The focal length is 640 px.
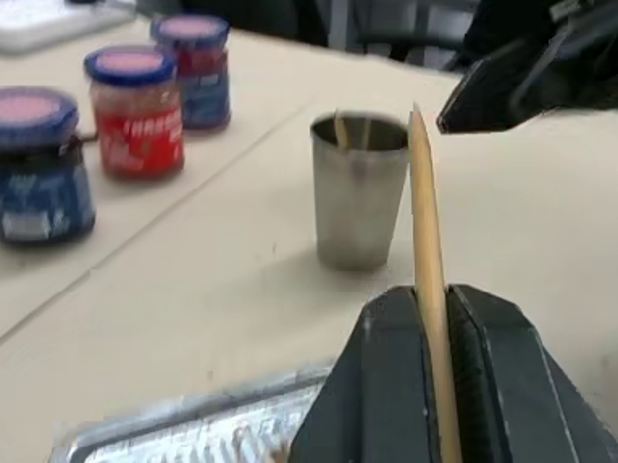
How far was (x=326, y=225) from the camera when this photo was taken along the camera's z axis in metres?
0.39

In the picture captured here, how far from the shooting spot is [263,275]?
38.9 centimetres

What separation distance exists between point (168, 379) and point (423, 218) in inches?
8.81

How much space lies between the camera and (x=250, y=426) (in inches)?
10.85

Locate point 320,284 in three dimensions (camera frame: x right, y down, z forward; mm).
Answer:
(7, 32, 385)

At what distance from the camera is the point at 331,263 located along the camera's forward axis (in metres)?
0.40

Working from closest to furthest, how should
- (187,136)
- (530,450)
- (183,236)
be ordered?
(530,450) < (183,236) < (187,136)

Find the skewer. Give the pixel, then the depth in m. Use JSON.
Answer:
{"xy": [423, 233], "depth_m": 0.107}

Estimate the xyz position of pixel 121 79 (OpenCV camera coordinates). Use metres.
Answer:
(-0.126, -0.102, 0.455)

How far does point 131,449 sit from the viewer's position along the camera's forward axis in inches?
10.40

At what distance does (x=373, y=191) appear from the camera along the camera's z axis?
0.37 meters

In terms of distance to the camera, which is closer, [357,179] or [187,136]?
[357,179]

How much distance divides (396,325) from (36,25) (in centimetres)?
73.9

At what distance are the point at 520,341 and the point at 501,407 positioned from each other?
0.01m

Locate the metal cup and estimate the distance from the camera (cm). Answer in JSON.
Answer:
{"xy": [357, 191], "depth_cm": 36.8}

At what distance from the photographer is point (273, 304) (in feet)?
1.20

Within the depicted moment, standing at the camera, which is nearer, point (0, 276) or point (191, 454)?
point (191, 454)

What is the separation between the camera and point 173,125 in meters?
0.48
